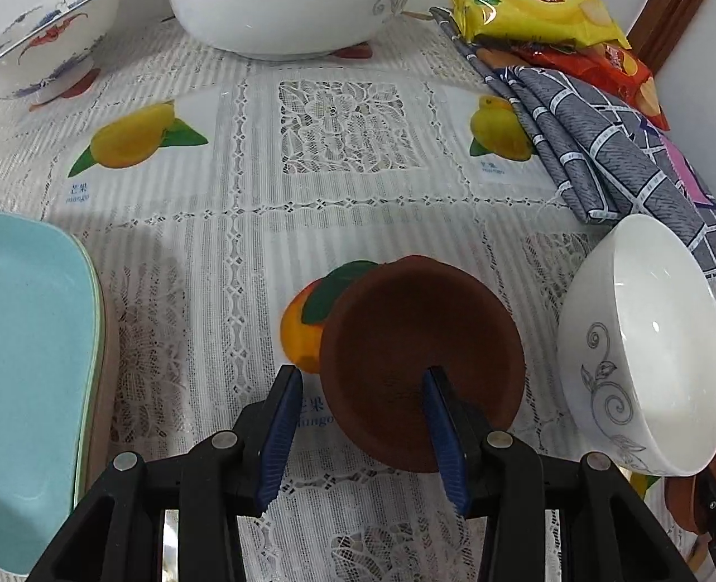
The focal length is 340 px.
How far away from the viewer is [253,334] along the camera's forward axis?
0.428ft

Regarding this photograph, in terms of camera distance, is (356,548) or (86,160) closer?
(356,548)

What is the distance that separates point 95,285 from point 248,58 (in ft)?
0.692

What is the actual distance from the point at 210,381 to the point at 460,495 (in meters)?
0.097

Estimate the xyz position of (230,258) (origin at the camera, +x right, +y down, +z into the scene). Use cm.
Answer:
(-5.5, -1.4, 14.1)

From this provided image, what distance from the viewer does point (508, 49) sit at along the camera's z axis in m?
0.269

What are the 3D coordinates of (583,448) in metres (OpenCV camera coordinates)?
(0.111, 0.078, 0.130)

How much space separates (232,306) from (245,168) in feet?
0.248

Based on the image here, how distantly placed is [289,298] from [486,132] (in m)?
0.176

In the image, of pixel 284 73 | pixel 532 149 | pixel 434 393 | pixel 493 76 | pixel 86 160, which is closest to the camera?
pixel 434 393

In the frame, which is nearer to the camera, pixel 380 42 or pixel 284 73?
pixel 284 73

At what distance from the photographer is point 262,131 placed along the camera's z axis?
0.174m

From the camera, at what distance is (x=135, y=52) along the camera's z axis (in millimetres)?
207

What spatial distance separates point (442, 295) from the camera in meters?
0.123

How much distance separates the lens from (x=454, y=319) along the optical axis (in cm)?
12.4

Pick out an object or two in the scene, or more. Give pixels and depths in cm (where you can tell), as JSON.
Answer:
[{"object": "white bowl", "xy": [647, 347], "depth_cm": 14.4}, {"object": "blue-patterned bowl", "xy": [44, 39]}, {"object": "small dark-brown bowl", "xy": [424, 347], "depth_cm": 12.6}]

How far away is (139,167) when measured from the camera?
153mm

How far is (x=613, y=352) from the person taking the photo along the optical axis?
8.9cm
